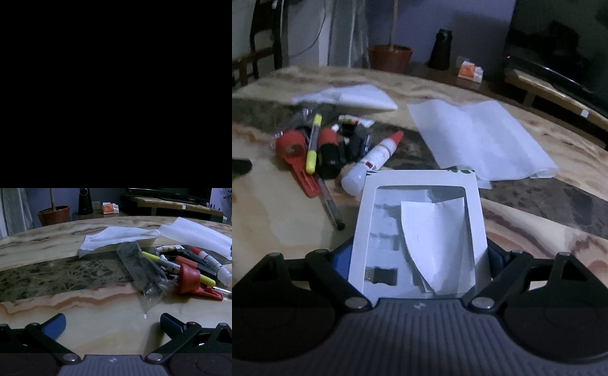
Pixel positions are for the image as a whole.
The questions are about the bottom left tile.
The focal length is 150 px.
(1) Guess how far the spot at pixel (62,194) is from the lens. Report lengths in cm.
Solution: The spot at pixel (62,194) lies at roughly 109.8 centimeters from the camera.
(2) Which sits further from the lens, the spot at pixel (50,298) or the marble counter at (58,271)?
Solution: Ranking the marble counter at (58,271) and the spot at pixel (50,298) by depth, the farther comes out as the marble counter at (58,271).
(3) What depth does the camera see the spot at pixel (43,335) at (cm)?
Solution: The spot at pixel (43,335) sits 7.9 centimeters from the camera.
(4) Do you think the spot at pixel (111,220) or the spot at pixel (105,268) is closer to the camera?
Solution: Between the spot at pixel (111,220) and the spot at pixel (105,268), the one more in the foreground is the spot at pixel (105,268).
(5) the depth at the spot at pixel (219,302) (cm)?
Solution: By my estimate, the spot at pixel (219,302) is 17.4 centimeters from the camera.
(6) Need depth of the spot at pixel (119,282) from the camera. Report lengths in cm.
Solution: The range from the camera to the spot at pixel (119,282) is 21.0 centimeters.
